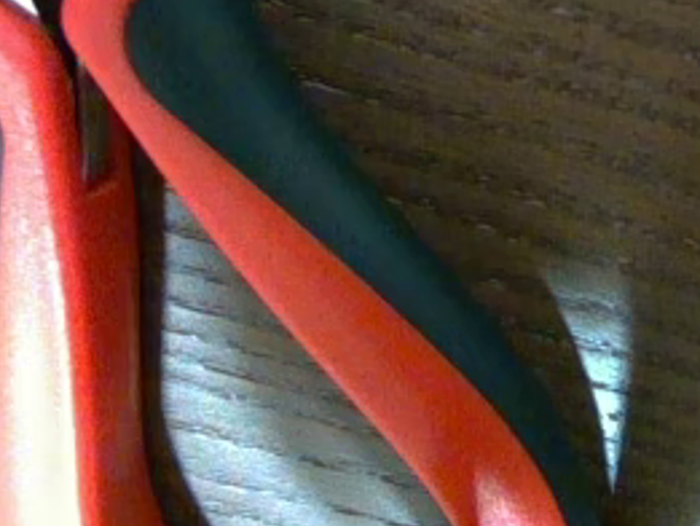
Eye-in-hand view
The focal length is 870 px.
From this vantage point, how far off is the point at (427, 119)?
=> Roughly 7.2 centimeters
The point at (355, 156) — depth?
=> Roughly 7.5 centimeters
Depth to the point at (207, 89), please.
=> Roughly 6.9 centimeters
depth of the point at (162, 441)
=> Roughly 9.4 centimeters
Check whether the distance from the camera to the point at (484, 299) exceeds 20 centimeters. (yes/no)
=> No
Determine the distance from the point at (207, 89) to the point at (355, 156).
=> Roughly 1.3 centimeters
